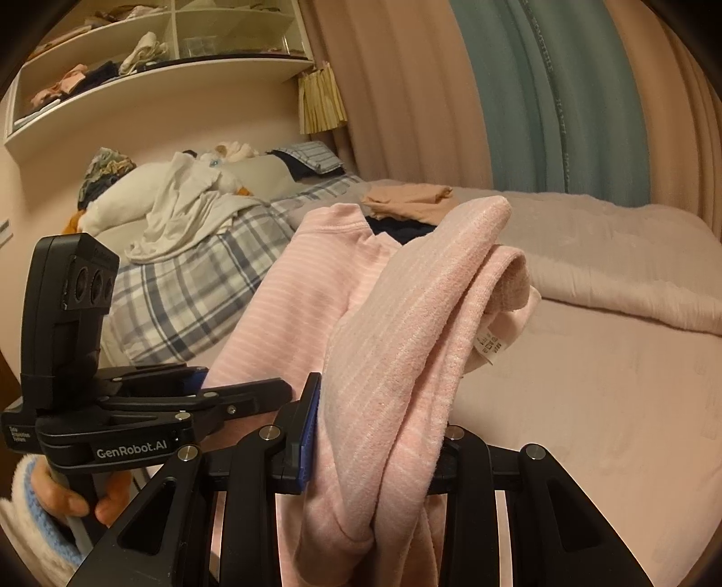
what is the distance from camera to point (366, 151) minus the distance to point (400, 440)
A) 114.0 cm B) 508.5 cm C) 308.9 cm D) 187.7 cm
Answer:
A
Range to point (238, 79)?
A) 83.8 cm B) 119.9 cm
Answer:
A
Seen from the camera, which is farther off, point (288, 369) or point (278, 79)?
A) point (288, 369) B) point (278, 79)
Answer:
B
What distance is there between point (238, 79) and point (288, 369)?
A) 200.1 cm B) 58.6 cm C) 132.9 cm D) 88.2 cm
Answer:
C
